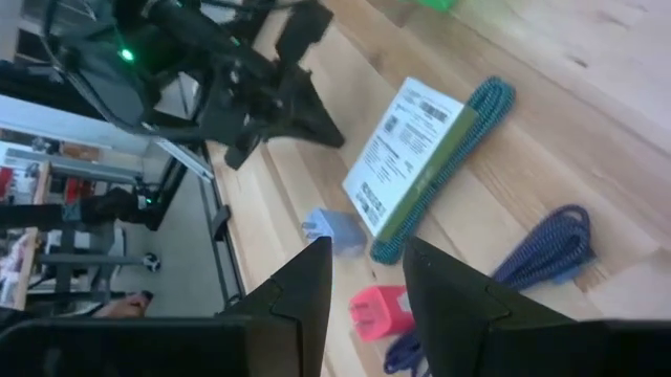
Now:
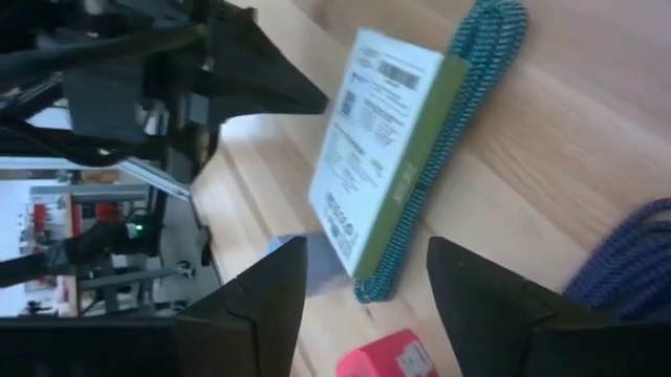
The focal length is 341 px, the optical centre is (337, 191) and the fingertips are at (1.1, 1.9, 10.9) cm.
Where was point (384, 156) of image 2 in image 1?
[415, 160]
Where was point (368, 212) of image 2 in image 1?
[396, 195]
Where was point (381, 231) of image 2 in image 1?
[402, 210]
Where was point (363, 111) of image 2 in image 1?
[403, 130]
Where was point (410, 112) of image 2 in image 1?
[438, 135]
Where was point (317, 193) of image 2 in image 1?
[351, 182]
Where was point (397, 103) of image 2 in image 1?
[430, 128]
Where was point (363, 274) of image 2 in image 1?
[383, 237]
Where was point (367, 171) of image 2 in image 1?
[399, 169]
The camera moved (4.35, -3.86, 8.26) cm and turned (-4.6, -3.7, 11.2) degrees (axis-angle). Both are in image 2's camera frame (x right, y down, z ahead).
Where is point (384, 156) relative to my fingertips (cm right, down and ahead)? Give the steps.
Match in image 1: (415, 160)
Lens distortion: small
Without the rotation = (415, 160) rotated by (4.6, 3.7, -11.2) degrees = (429, 114)
Shift in x = 429 - 384 = 45 px
Pixels from centre = 429 - 337 = 92 px
Depth = (focal length * move right - pixels from centre * move ahead) / shift = (341 * 4.35 - 92 * 8.26) / 45 = (1483.35 - 759.92) / 45 = 723.43 / 45 = 16.1 cm
Right of the camera = (x - centre x) * depth / focal length = (384 - 337) * 16.1 / 341 = 2.2 cm
Down from the camera = (y - centre y) * depth / focal length = (156 - 191) * 16.1 / 341 = -1.7 cm
From the fingertips = (right, down, depth) - fingertips = (2.2, -1.7, 16.1) - (1.1, 1.9, 10.9) = (1.1, -3.6, 5.2) cm
Between the fingers? no
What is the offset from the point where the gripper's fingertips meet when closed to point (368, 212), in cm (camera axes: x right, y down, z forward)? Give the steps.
Match in image 1: (396, 195)
Lens distortion: small
Without the rotation = (396, 195) rotated by (4.6, 3.7, -11.2) degrees = (416, 154)
Shift in y = 154 - 212 = -58 px
Pixels from centre = 154 - 191 = -37 px
Depth = (focal length * move down - pixels from centre * move ahead) / shift = (341 * (-3.86) - (-37) * 8.26) / (-58) = (-1316.26 - (-305.62)) / (-58) = -1010.64 / (-58) = 17.4 cm
Right of the camera = (x - centre x) * depth / focal length = (368 - 337) * 17.4 / 341 = 1.6 cm
Down from the camera = (y - centre y) * depth / focal length = (212 - 191) * 17.4 / 341 = 1.1 cm
From the fingertips = (right, down, depth) - fingertips = (1.6, 1.1, 17.4) - (1.1, 1.9, 10.9) = (0.5, -0.8, 6.5) cm
Between the fingers? no
